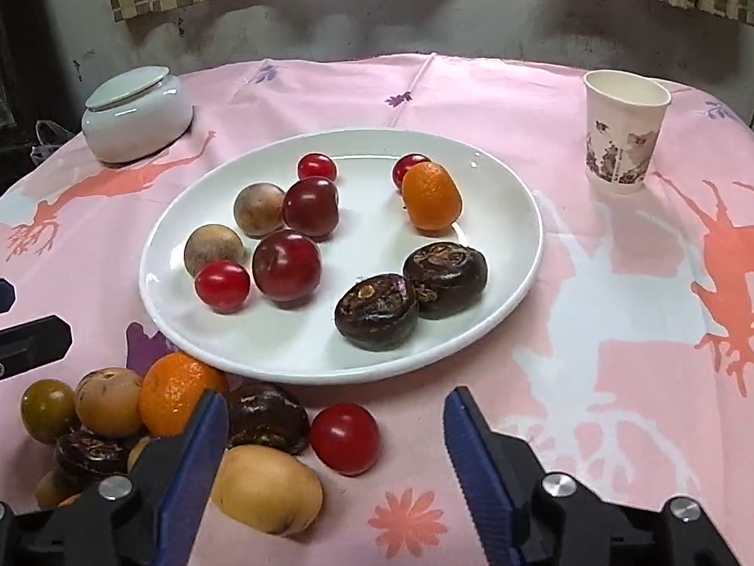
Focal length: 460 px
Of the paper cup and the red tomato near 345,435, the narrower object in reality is the red tomato.
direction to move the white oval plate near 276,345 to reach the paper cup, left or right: right
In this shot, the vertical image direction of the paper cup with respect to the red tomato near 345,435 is up.
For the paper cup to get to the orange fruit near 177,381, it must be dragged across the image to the left.
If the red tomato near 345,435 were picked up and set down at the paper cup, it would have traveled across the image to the right.
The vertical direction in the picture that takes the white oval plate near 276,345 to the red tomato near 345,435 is down.
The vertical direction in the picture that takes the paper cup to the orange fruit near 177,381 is down.
